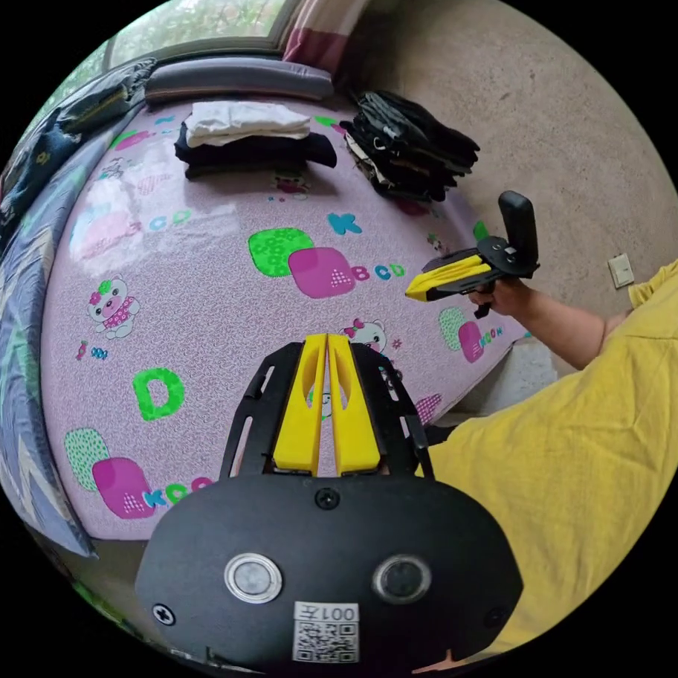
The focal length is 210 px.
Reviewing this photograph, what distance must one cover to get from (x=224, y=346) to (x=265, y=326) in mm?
68

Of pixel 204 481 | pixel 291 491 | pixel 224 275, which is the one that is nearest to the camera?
pixel 291 491

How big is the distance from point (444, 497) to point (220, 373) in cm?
29.5

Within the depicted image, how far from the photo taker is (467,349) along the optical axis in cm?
48.7

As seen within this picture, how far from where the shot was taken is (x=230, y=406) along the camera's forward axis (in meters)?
0.26

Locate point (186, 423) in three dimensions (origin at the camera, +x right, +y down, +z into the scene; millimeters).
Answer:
(-207, 114, 226)

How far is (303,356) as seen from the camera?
106 millimetres

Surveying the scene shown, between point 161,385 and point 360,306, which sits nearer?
point 161,385

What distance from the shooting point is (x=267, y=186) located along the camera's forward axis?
0.37m

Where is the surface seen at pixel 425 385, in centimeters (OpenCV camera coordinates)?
(17.6, 9.4, 39.8)

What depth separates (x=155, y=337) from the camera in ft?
0.77

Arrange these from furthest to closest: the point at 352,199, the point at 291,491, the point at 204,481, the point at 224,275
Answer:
the point at 352,199, the point at 224,275, the point at 204,481, the point at 291,491

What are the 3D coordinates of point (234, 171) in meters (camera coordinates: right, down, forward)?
(-0.235, -0.378, 0.347)

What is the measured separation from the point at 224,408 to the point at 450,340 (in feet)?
1.59

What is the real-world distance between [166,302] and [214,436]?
0.21 m

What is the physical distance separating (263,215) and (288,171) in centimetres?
17.4

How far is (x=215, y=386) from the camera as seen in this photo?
257 millimetres

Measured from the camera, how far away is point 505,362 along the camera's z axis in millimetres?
677

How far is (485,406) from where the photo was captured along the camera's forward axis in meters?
0.80

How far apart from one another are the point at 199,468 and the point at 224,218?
0.42m

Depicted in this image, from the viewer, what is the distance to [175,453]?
0.683ft

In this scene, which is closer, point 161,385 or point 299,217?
point 161,385
